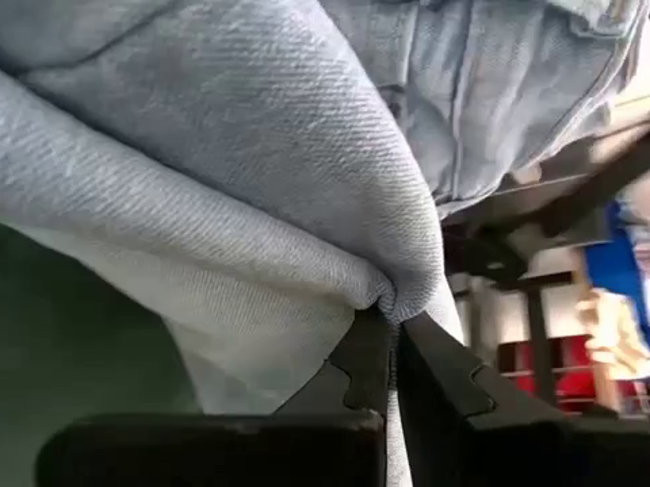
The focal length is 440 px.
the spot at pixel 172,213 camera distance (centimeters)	9.3
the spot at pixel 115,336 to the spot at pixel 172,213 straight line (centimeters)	13.4
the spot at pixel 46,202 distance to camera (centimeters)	8.7
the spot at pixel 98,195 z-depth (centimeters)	8.9
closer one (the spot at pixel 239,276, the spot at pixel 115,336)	spot at pixel 239,276
